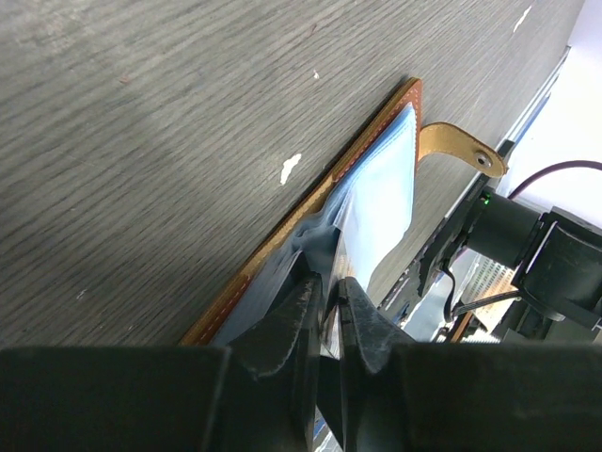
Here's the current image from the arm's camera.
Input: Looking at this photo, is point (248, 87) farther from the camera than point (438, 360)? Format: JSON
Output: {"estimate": true}
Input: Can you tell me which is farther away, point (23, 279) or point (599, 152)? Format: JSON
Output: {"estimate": "point (599, 152)"}
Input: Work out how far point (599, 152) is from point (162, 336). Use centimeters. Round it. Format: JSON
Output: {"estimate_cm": 69}
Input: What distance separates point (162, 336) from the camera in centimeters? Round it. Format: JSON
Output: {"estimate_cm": 11}
